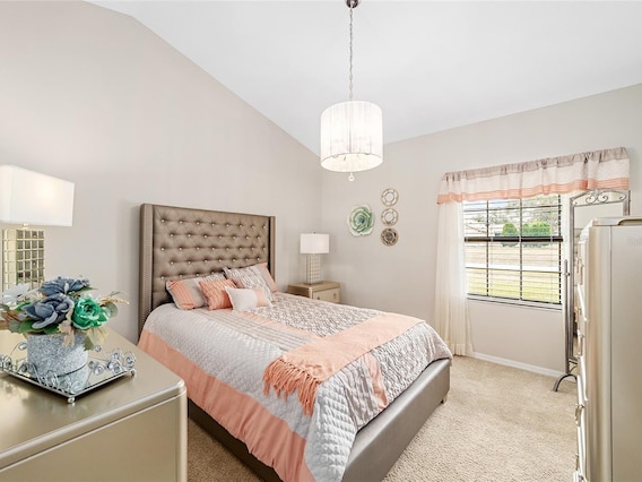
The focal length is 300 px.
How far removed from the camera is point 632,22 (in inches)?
83.5

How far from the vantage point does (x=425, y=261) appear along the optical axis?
3682mm

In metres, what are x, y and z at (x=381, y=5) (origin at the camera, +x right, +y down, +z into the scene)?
(0.42, -1.65, 2.14)

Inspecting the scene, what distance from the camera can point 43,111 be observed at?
207 cm

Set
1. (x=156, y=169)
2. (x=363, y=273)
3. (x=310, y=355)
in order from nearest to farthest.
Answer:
(x=310, y=355) < (x=156, y=169) < (x=363, y=273)

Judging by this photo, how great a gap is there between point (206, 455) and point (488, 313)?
298cm

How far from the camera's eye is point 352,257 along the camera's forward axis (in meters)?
4.31

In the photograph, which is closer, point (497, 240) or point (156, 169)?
point (156, 169)

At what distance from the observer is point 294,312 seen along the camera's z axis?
2544 millimetres

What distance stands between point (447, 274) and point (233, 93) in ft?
10.3

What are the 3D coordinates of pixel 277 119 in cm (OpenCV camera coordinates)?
(-56, -152, 376)

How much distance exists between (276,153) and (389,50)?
1.81m

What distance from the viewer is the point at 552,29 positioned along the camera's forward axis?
2.23 metres

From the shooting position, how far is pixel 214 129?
316 centimetres

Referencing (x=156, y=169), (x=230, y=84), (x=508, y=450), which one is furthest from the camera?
(x=230, y=84)

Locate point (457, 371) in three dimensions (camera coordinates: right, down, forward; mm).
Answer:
(1345, 1299, 3080)

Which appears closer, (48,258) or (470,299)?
(48,258)

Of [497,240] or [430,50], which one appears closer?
[430,50]

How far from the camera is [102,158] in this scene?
7.78 ft

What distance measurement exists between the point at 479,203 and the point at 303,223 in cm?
219

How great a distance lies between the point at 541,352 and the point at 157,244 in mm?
3790

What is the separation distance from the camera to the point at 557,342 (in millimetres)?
2994

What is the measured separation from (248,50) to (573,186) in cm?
317
